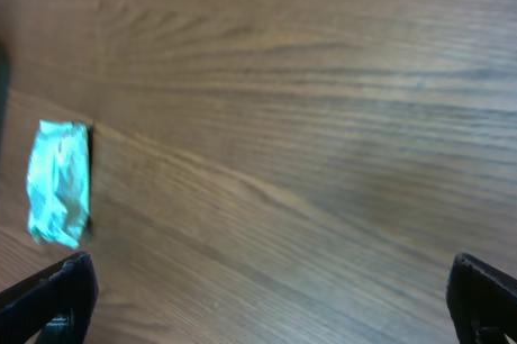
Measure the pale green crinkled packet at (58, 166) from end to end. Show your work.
Real size ≈ 12.3 cm
Edges: (55, 241), (60, 123)
Size in the image = √((60 − 55)² + (241 − 123)²) = 118 px
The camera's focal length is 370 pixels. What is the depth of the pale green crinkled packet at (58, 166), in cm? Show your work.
Depth = focal length × real size / size in the image = 370 × 12.3 / 118 = 38.6 cm
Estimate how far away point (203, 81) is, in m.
0.319
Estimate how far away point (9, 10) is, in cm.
44.3
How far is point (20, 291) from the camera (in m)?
0.071
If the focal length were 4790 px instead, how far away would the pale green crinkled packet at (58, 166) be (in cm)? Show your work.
Depth = focal length × real size / size in the image = 4790 × 12.3 / 118 = 499.3 cm
